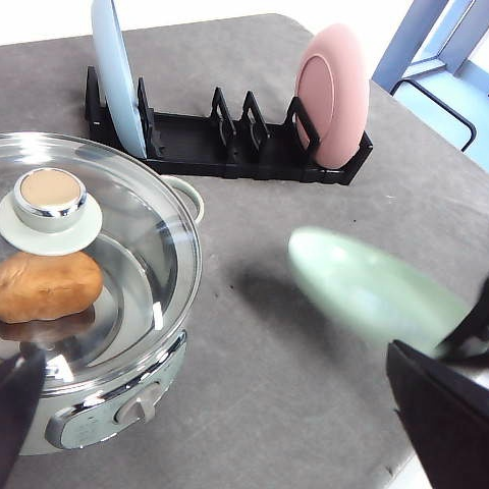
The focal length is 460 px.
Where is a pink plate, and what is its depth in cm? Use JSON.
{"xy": [332, 92], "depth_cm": 62.1}
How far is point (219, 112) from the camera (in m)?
0.72
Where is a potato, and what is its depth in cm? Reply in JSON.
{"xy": [43, 286], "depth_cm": 38.1}
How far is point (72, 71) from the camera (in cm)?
74.5
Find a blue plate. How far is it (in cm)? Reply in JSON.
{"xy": [116, 71], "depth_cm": 50.2}
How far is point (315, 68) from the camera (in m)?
0.67
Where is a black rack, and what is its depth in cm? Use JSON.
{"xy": [220, 148], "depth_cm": 70.8}
